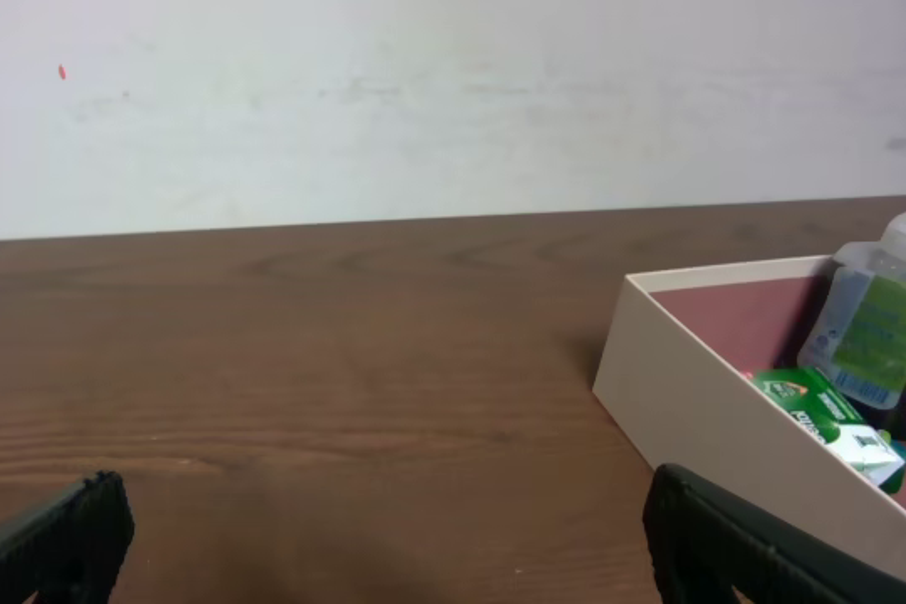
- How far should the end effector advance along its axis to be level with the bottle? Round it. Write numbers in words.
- twenty-one centimetres
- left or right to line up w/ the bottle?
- right
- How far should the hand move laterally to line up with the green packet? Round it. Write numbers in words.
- right twenty-five centimetres
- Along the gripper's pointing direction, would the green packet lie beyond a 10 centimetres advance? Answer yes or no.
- yes
